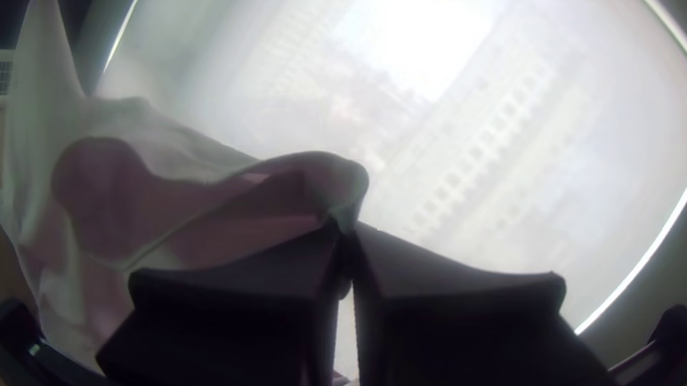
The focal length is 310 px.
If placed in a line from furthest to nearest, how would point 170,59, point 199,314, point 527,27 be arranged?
point 170,59 > point 527,27 > point 199,314

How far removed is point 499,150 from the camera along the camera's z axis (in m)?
0.58

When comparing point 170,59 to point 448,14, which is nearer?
point 448,14

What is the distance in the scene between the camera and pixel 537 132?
0.54 metres

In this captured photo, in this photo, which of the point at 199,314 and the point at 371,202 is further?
the point at 371,202

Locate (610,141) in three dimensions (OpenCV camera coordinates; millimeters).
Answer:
(596, -87, 480)

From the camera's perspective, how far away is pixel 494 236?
623 millimetres

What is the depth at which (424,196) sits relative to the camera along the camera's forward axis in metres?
0.65

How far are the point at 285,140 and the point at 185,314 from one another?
0.72m

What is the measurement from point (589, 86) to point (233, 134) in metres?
0.89

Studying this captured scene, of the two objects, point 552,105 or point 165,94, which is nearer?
point 552,105

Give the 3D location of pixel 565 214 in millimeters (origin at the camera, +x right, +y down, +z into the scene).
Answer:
(495, 68, 555)

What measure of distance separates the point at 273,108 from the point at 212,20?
35.3cm

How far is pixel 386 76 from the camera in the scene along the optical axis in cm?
61.8

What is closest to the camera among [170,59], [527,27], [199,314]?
[199,314]

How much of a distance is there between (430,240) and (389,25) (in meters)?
0.49

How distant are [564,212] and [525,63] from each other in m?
0.34

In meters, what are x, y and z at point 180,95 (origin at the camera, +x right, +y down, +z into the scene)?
(-0.512, -0.286, 0.818)

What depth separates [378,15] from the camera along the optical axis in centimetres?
58.8

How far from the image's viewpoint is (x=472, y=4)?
1.691 feet

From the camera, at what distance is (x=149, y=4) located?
0.80 meters

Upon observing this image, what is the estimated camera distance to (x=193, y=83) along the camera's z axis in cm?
79.1

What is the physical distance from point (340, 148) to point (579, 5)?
0.67 meters
